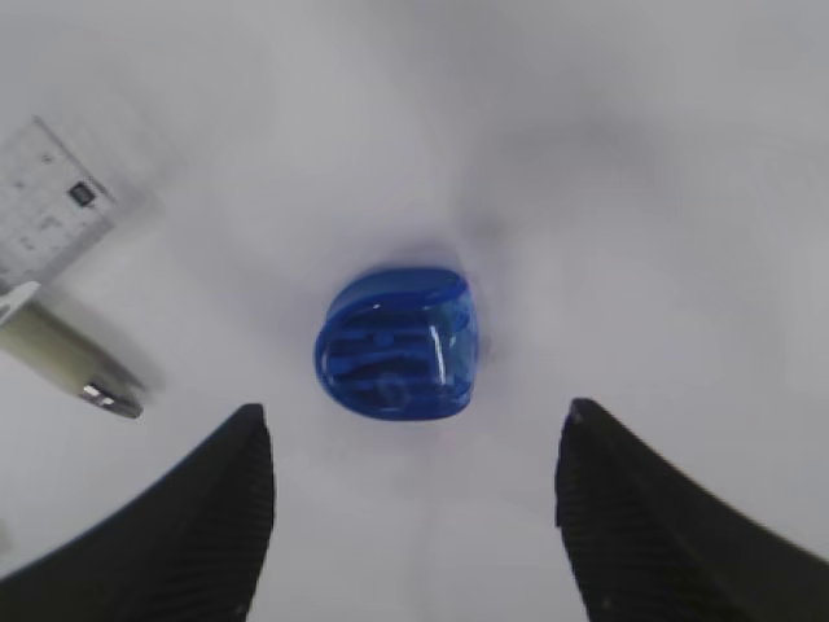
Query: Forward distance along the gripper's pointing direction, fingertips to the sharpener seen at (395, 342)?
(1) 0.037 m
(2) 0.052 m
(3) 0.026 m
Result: (1)
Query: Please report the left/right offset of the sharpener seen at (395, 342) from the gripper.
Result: Left 0.003 m.
